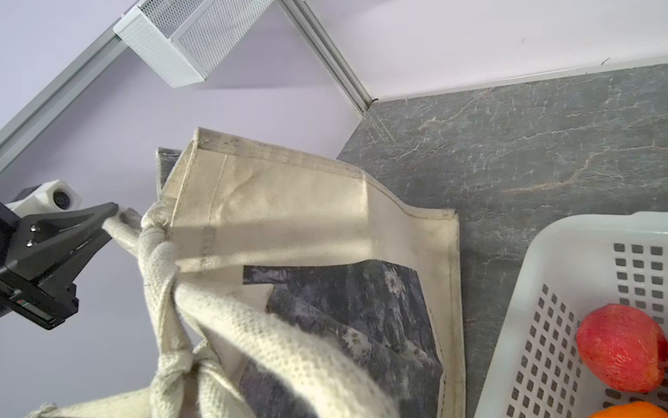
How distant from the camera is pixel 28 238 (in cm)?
33.7

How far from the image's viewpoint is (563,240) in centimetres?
23.7

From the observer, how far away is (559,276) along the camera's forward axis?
241 mm

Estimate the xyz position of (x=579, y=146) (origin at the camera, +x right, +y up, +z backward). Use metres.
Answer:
(0.295, 0.070, -0.388)

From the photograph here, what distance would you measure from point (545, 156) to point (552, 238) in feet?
0.708

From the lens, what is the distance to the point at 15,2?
0.533 metres

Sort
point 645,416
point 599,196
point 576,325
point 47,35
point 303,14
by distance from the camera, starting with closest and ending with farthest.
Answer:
point 645,416
point 576,325
point 599,196
point 47,35
point 303,14

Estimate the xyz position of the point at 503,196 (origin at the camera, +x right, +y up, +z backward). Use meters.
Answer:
(0.216, 0.014, -0.420)

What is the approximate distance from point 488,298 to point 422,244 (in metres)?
0.094

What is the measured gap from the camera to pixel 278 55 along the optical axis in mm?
747

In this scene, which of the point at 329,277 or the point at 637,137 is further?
the point at 637,137

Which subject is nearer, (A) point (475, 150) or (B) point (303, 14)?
(A) point (475, 150)

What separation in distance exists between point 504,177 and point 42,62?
648 mm

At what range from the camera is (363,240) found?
1.133 ft

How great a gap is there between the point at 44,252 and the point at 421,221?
1.184ft

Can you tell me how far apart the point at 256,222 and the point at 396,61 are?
531 millimetres

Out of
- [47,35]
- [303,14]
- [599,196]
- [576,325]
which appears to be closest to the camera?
[576,325]

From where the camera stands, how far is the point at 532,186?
0.402 meters

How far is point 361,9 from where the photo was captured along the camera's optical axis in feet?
2.160

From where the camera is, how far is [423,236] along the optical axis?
1.367 ft

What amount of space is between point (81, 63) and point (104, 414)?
0.495 meters

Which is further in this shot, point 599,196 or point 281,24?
point 281,24

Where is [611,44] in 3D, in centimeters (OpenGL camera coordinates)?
(37.0, 20.5, -43.0)
